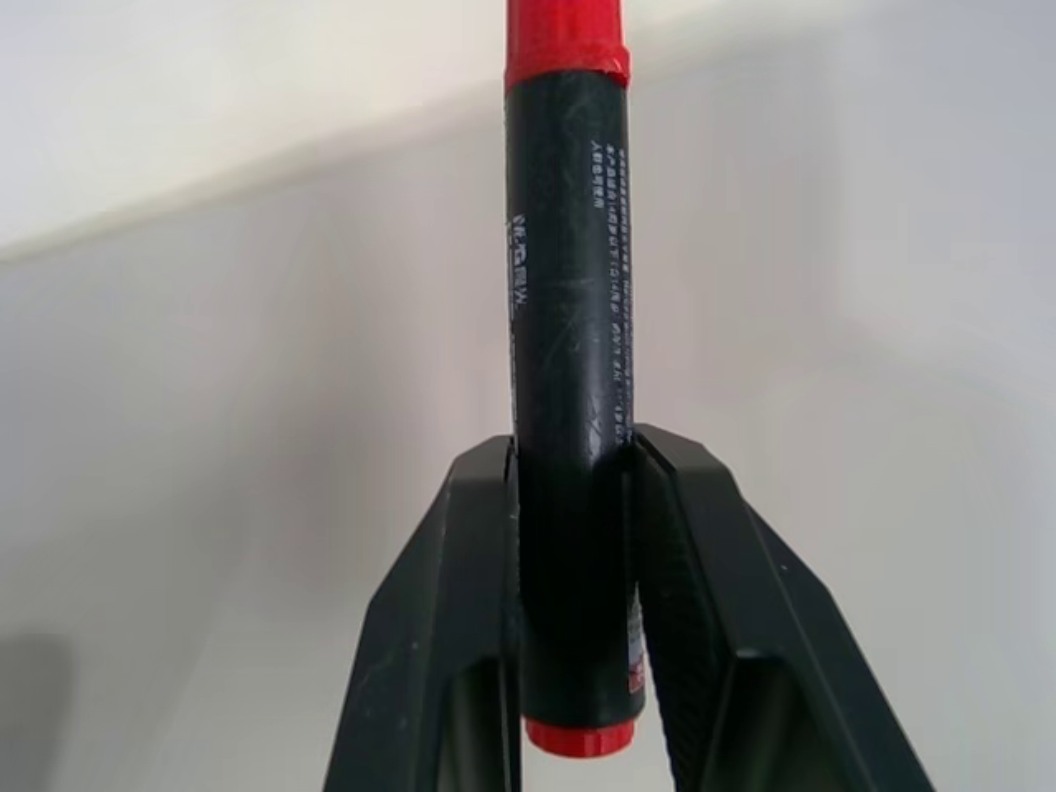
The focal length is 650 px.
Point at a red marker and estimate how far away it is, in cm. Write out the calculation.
Pixel: (570, 296)
Edges: (512, 378), (632, 375)
Apparent span = √((632 − 512)² + (378 − 375)²) = 120 px
True span ≈ 1.7 cm
Depth = focal length × true span / apparent span = 650 × 1.7 / 120 = 9.2 cm
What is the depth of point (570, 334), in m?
0.09
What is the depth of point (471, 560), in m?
0.07
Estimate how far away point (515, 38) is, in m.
0.09
